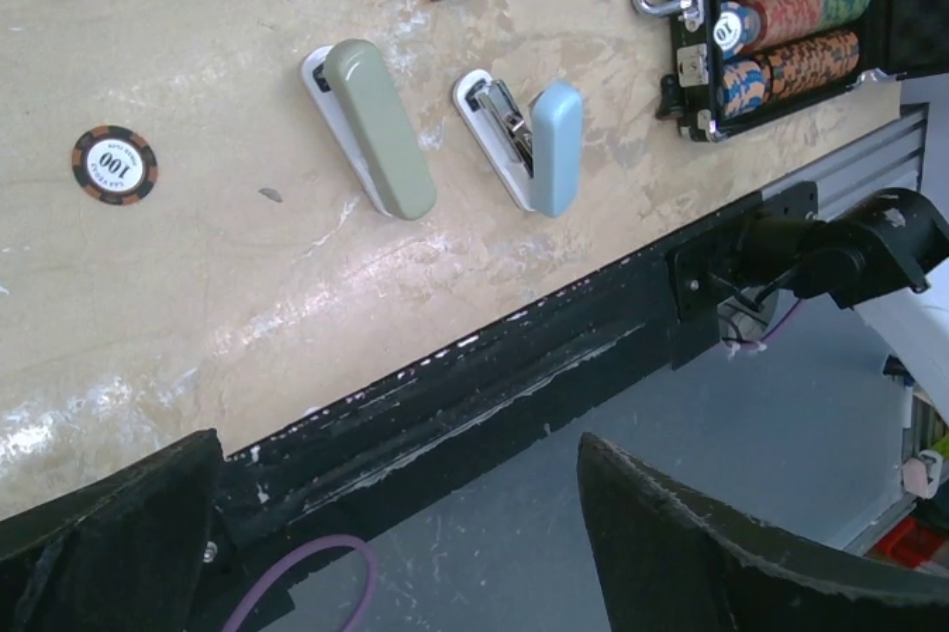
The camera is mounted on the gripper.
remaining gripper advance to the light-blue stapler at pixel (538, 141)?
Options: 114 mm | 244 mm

244 mm

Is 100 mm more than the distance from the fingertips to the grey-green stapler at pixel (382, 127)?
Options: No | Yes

No

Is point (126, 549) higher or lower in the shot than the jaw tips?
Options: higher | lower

lower

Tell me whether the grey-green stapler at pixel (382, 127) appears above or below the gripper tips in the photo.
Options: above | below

above

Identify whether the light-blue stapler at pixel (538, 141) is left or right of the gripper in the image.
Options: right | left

right

